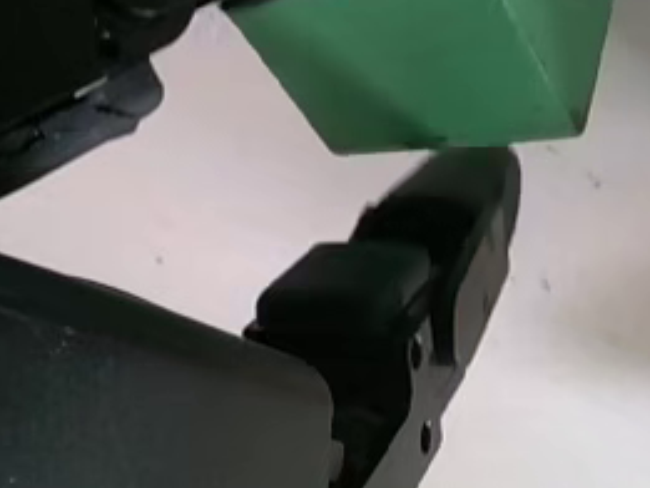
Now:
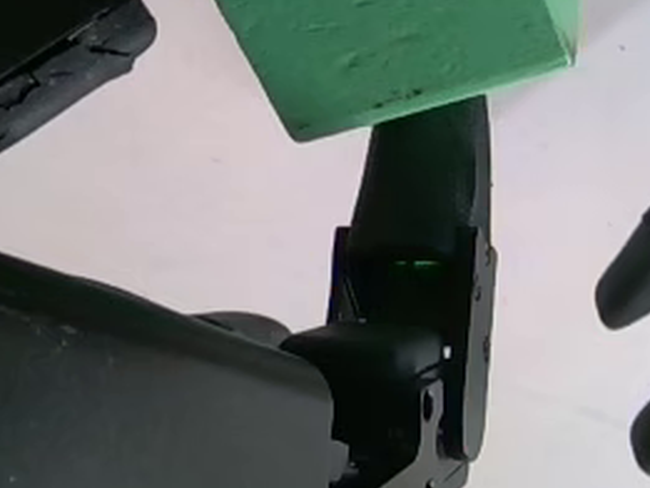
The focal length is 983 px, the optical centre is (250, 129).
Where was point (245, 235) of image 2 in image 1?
[512, 467]
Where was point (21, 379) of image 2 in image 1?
on the gripper
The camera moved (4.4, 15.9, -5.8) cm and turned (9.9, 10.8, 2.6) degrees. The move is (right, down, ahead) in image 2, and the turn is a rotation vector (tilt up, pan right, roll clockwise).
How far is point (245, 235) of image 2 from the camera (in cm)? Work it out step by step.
Same point in image 1: (512, 467)
Lens distortion: small
Corrected for the turn = (512, 467) rotated by (-9.9, -10.8, -2.6) degrees = (352, 646)
Shift in y = 646 - 235 = 411 px
Pixels from centre = 646 - 129 = 517 px
Depth = (focal length * move down - pixels from centre * move ahead) / shift = (983 * 15.9 - 517 * (-5.8)) / 411 = (15629.7 - (-2998.6)) / 411 = 18628.3 / 411 = 45.3 cm
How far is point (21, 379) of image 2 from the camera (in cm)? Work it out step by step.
Same point in image 1: it moves with the camera, so can't triangulate
Estimated depth ~ 6.6 cm
